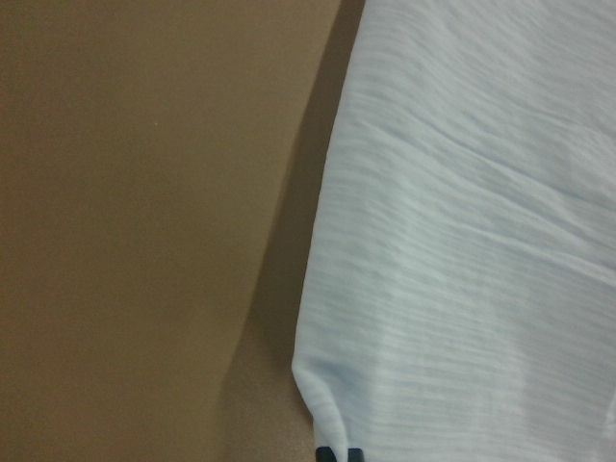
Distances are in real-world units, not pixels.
Distance between the spot at pixel column 402, row 299 and the spot at pixel column 376, row 417 please
Reply in plain English. 49 mm
Work out how far the spot at pixel column 603, row 434 is from the camera's viewpoint. Reply in plain English. It's about 211 mm away.
Give me the direct distance from the spot at pixel column 603, row 434 to the spot at pixel column 569, row 46. Reply in plain English. 183 mm
What's the 3D distance the spot at pixel column 450, row 79 to the spot at pixel column 39, row 41? Reply in plain English. About 163 mm apart.
Which sits further from the lens, the spot at pixel column 450, row 79 or the spot at pixel column 39, row 41? Reply in plain English. The spot at pixel column 450, row 79 is further.
i need the depth for the spot at pixel column 569, row 46
Reply in plain English. Approximately 203 mm.
What's the distance to the spot at pixel column 327, row 403 from the camera position? Reply in plain English. About 171 mm from the camera.
how far away is the spot at pixel column 376, row 417 from the camera in this shot
Reply in plain English. Approximately 183 mm.
